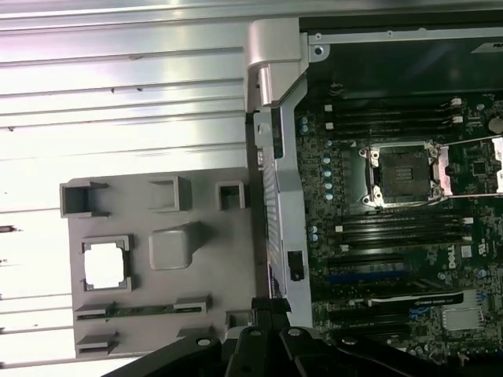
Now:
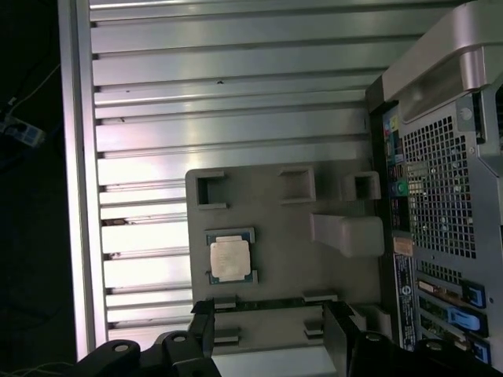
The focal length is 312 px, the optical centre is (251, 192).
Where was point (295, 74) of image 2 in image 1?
[178, 84]
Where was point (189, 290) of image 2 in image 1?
[70, 297]
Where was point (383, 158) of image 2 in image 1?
[257, 167]
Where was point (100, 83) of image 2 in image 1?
out of view
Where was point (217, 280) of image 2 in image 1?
[92, 287]
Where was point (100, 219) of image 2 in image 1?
out of view
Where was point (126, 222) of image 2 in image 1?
[14, 229]
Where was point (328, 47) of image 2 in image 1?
[211, 58]
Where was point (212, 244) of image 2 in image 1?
[86, 252]
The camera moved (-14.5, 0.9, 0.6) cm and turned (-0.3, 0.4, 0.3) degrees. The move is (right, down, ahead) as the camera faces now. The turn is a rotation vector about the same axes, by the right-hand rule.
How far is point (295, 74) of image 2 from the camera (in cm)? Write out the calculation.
Match in image 1: (178, 84)
Lens distortion: small
Corrected for the turn = (178, 84) rotated by (0.3, -0.4, -0.3) degrees = (175, 82)
Disparity in x = 175 − 295 = -120 px
Pixels from centre = 175 − 251 = -76 px
Depth = (focal length × move right − pixels from centre × move ahead) ÷ disparity = (312 × (-14.5) − (-76) × 0.6) ÷ (-120) = (-4524 − (-45.6)) ÷ (-120) = -4478.4 ÷ (-120) = 37.3 cm
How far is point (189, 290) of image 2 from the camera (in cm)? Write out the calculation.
Match in image 1: (70, 297)
Lens distortion: small
Corrected for the turn = (70, 297) rotated by (0.3, -0.4, -0.3) degrees = (68, 297)
Disparity in x = 68 − 189 = -121 px
Pixels from centre = 68 − 251 = -183 px
Depth = (focal length × move right − pixels from centre × move ahead) ÷ disparity = (312 × (-14.5) − (-183) × 0.6) ÷ (-121) = (-4524 − (-109.8)) ÷ (-121) = -4414.2 ÷ (-121) = 36.5 cm
